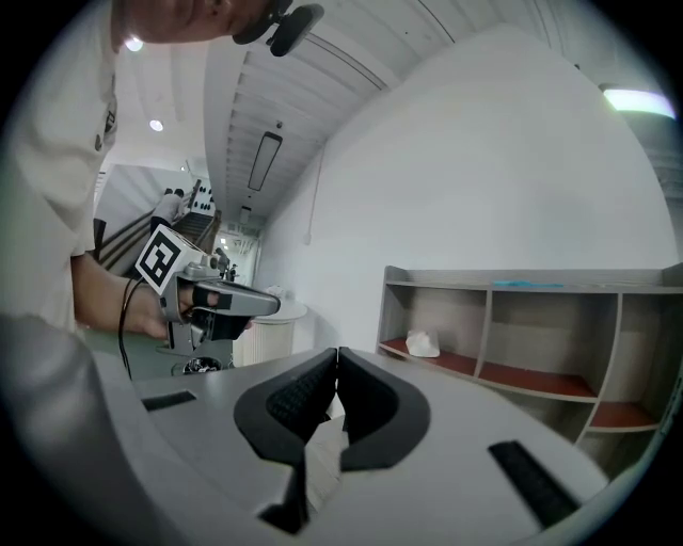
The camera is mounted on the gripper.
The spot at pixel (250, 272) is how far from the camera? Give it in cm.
Approximately 465.8cm.

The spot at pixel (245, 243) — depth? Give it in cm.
Approximately 521.5cm.

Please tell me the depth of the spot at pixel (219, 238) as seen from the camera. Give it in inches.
Approximately 187.5in.

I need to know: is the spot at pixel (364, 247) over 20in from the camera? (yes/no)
Yes.

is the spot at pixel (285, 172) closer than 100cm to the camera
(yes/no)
No.

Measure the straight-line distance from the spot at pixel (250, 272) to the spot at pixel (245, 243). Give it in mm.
Approximately 1280mm.

